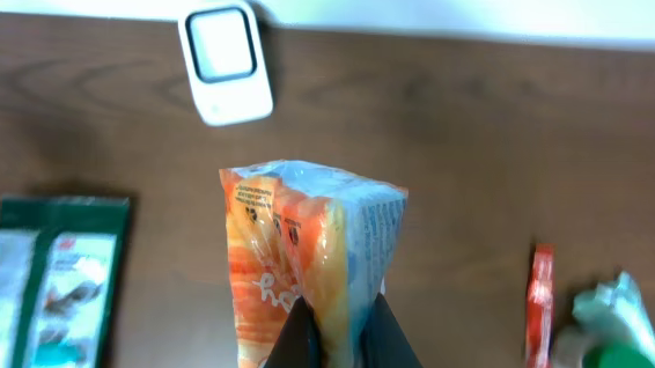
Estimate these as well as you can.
### Report the depth value at the point at <461, 95>. I need it in mm.
522 millimetres

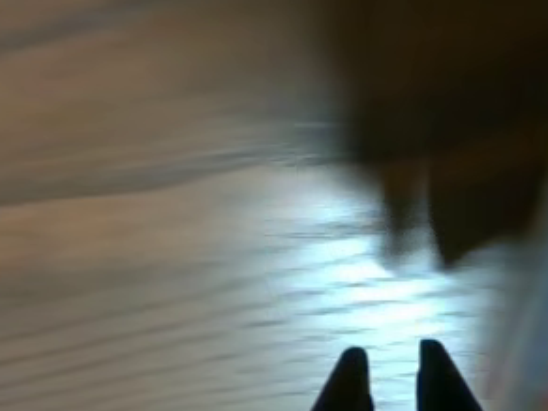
### Report the depth value at the point at <532, 89>. I need it in mm.
91 millimetres

